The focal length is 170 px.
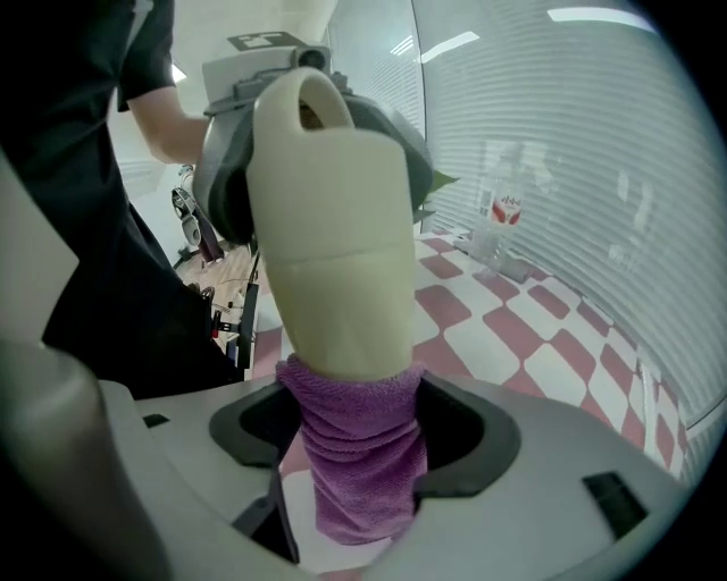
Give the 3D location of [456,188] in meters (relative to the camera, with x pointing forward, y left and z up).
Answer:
(0.503, -0.325, 0.342)

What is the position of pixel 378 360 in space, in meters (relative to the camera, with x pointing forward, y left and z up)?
(0.065, -0.007, -0.029)

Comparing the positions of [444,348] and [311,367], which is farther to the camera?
[444,348]

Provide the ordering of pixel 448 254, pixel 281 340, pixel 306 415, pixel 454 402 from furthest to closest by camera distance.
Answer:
1. pixel 448 254
2. pixel 281 340
3. pixel 306 415
4. pixel 454 402

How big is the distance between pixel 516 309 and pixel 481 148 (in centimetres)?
47.4

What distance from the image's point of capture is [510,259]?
1.043ft

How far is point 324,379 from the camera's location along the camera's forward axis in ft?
0.214

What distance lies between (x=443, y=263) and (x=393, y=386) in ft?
1.036

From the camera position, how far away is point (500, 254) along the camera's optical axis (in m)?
0.256

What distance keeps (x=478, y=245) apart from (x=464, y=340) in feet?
0.625

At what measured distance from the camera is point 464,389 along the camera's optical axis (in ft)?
0.230

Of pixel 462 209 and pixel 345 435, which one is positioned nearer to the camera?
pixel 345 435

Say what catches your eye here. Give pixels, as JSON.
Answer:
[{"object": "purple cloth", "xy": [361, 487]}, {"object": "container", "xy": [331, 262]}]

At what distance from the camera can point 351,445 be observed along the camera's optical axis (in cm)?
8.3

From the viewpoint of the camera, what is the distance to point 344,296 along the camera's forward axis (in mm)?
53

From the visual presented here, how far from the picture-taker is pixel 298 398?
83 millimetres

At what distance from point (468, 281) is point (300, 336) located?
312 millimetres

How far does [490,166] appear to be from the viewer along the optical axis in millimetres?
359
